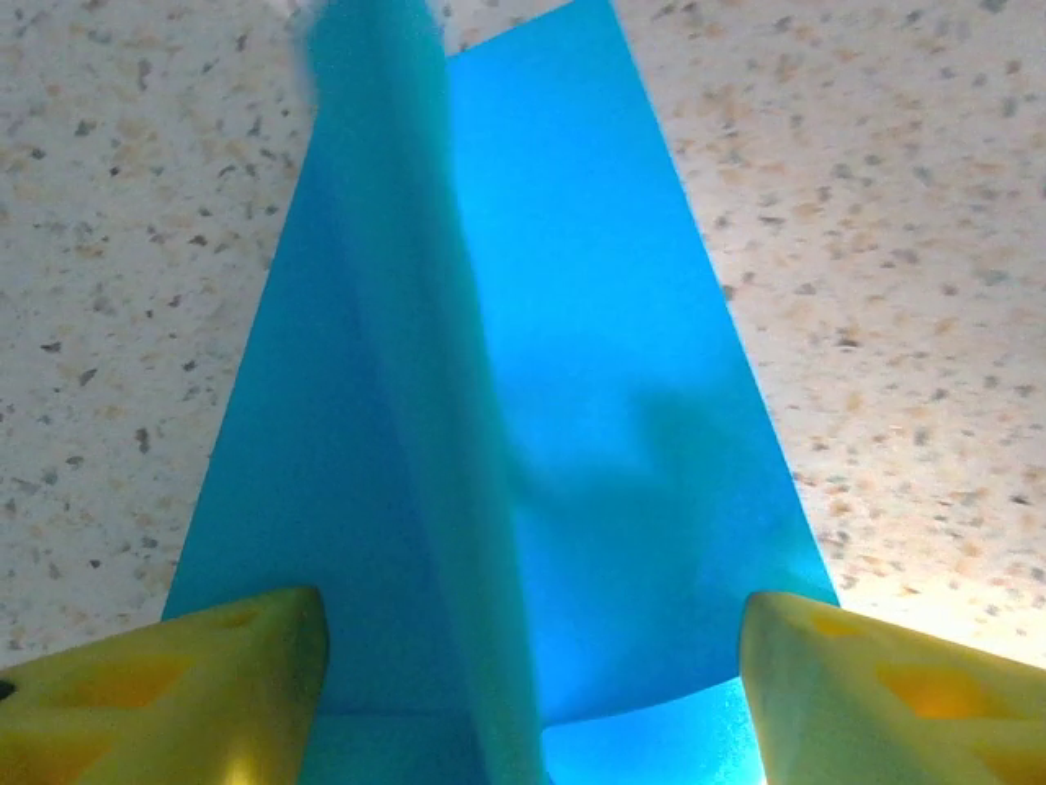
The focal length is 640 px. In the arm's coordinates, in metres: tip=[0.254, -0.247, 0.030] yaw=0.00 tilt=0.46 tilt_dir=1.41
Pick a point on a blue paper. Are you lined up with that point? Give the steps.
Blue paper: pixel (648, 511)
Going straight down, the gripper lands at: (523, 582)
Gap right in the picture ≈ 0.022 m
Gap up in the picture ≈ 0.013 m
Picture right, in the arm's axes = (cos(yaw), sin(yaw)) = (cos(0.00), sin(0.00)) = (1.000, 0.000)
Picture up, in the arm's axes = (-sin(yaw), cos(yaw)) = (0.000, 1.000)
Move = gap right * picture right + gap up * picture up = 0.022 * (1.000, 0.000) + 0.013 * (0.000, 1.000) = (0.022, 0.013) m
Goal = tip + move = (0.254, -0.247) + (0.022, 0.013) = (0.276, -0.234) m
Distance to move = sqrt(0.022^2 + 0.013^2) = 0.026 m
Lined up (within 0.02 m)? 0.026 >= 0.02, so no
